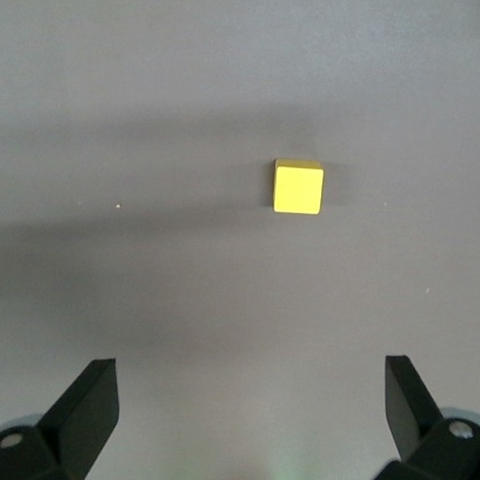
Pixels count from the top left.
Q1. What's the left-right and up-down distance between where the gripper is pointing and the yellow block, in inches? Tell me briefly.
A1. Shift 1.2 inches to the right and 1.7 inches up.

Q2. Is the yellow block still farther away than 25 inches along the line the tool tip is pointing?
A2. no

